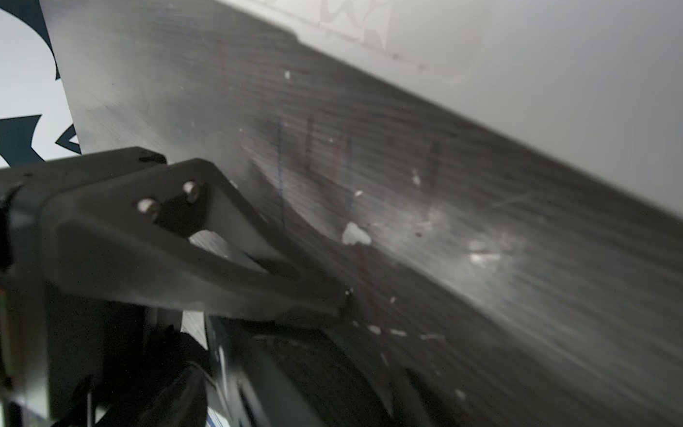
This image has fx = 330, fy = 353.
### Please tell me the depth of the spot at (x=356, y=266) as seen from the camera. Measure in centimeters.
~10.0 cm.

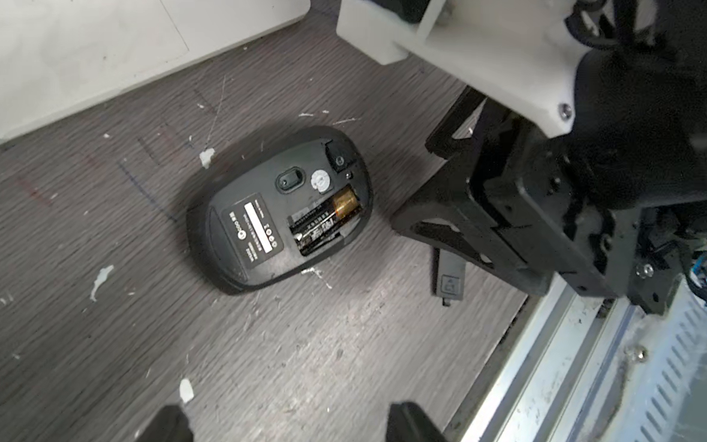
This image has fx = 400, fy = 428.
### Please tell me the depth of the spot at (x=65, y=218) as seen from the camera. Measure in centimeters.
~16.1 cm.

